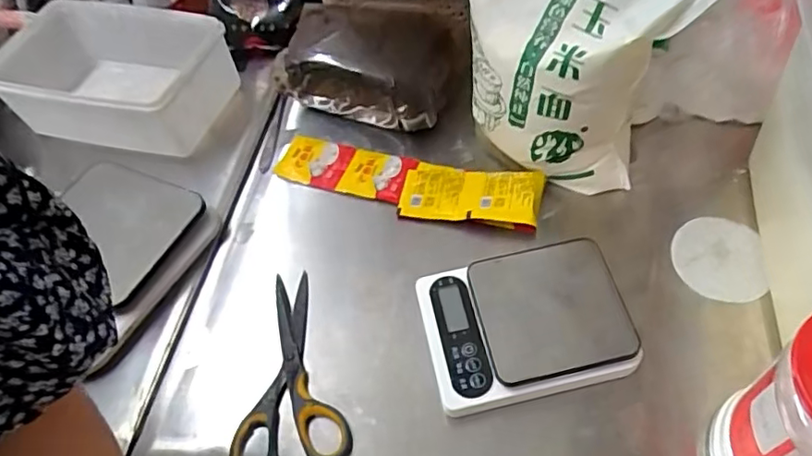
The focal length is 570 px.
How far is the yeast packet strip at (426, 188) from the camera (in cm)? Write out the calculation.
Edges: (275, 164), (540, 205)
Physical size ≈ 28.3 cm
Size in pixels = sqrt((540 - 275)^2 + (205 - 164)^2) = 268 px
Distance from the camera = focal length * physical size / size in pixels = 570 * 28.3 / 268 = 60.2 cm
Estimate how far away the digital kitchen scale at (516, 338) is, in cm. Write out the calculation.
Edges: (428, 348), (623, 300)
Physical size ≈ 17.7 cm
Size in pixels = sqrt((623 - 428)^2 + (348 - 300)^2) = 201 px
Distance from the camera = focal length * physical size / size in pixels = 570 * 17.7 / 201 = 50.2 cm
